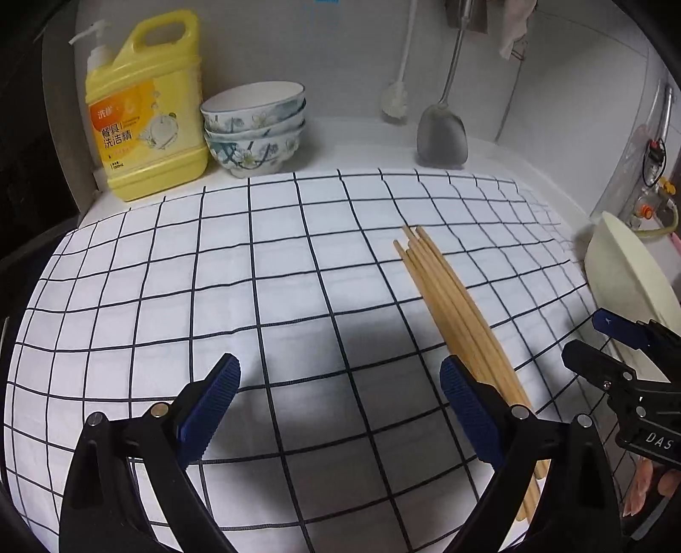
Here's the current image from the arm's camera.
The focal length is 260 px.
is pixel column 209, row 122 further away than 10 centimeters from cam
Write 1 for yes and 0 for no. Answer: 1
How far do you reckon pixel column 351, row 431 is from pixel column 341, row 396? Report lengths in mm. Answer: 20 millimeters
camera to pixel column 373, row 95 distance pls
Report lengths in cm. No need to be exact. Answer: 31 centimeters
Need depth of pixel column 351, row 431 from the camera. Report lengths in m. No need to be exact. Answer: 0.12 meters
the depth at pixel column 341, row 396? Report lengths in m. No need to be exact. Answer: 0.13 meters
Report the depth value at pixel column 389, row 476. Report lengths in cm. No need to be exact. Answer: 11 centimeters
